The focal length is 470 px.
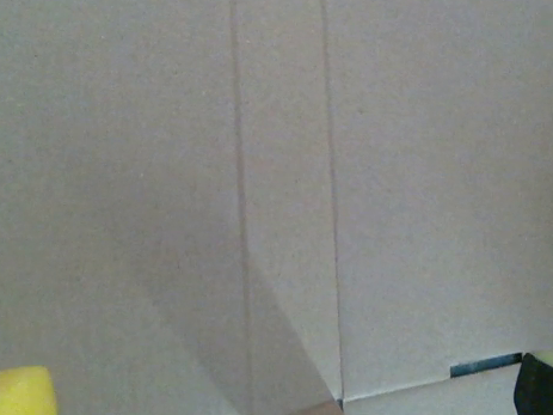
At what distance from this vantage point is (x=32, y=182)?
5.36 inches

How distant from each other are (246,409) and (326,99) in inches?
4.45

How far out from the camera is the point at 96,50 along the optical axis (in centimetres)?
14.4

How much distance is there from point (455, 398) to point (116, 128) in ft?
0.55

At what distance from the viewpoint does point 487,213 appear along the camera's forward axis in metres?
0.20

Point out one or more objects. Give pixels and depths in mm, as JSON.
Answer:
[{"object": "creased panels", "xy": [415, 153], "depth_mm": 189}]

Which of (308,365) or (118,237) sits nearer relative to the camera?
(118,237)

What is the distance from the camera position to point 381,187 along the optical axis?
7.19 inches

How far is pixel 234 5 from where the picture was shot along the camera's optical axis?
0.530 feet

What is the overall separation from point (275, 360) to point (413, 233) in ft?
0.24

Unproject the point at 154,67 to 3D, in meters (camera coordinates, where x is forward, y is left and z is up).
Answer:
(0.151, 0.039, 0.045)

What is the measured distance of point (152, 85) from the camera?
0.492ft

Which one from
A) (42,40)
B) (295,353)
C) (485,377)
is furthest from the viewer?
(485,377)

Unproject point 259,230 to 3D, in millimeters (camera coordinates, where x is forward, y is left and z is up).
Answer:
(163, 6, -8)

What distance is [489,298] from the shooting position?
0.663 feet

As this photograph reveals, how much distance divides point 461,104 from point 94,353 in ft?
0.56

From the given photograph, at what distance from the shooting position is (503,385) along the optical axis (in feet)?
0.67

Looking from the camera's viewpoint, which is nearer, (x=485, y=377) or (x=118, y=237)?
(x=118, y=237)
